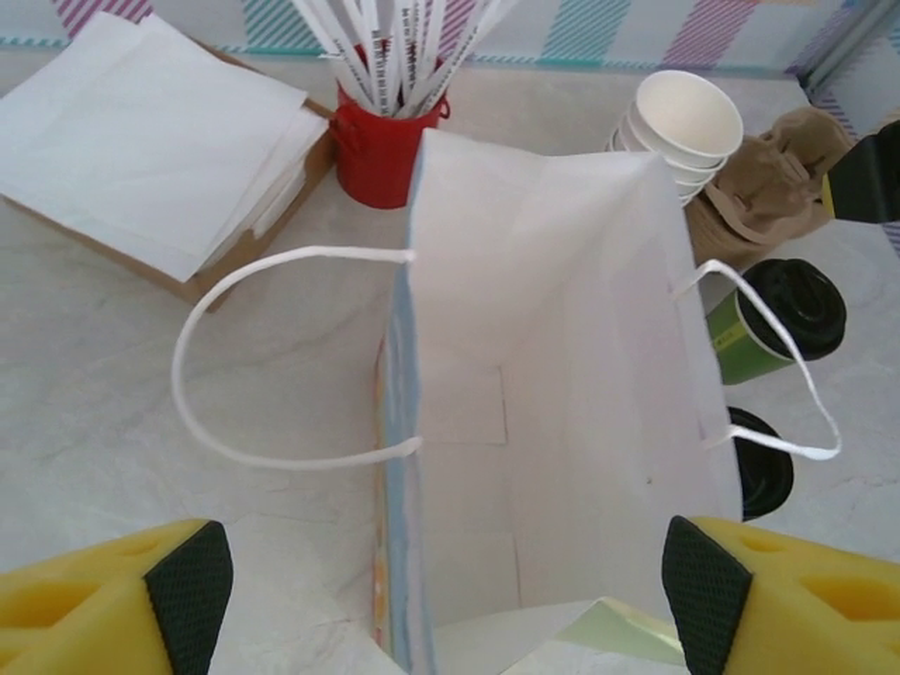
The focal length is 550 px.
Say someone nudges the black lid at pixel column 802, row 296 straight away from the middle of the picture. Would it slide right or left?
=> right
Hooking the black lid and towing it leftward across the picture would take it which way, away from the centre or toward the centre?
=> toward the centre
